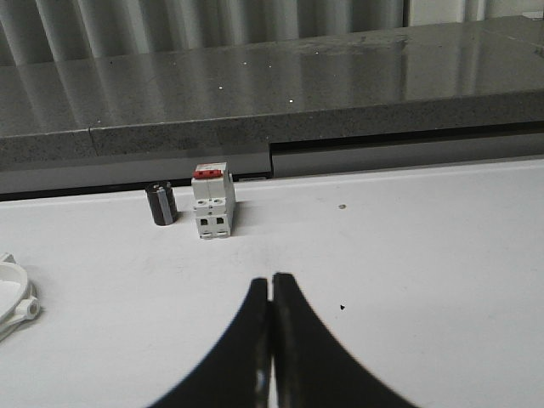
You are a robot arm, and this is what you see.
Prompt: Is it the case that the clamps at pixel (13, 298) lies farther from the camera than pixel (464, 141)?
Response: Nope.

Prompt: distance from camera to pixel (88, 114)? Reply in plain English.
Response: Pixel (88, 114) has a depth from the camera of 23.6 inches.

Prompt: Guess how far pixel (291, 172) is from the lens. Reply in plain English.
Response: The distance between the lens and pixel (291, 172) is 23.2 inches.

Prompt: Find the depth of pixel (196, 39). Reply in plain English.
Response: From where the picture was taken, pixel (196, 39) is about 41.3 inches away.

Prompt: For this image, determine the depth of pixel (313, 175). Reply in plain English.
Response: In this image, the depth of pixel (313, 175) is roughly 22.9 inches.

Prompt: How far from the camera would you say pixel (44, 280) is? Reply in plain English.
Response: Pixel (44, 280) lies at roughly 17.0 inches from the camera.

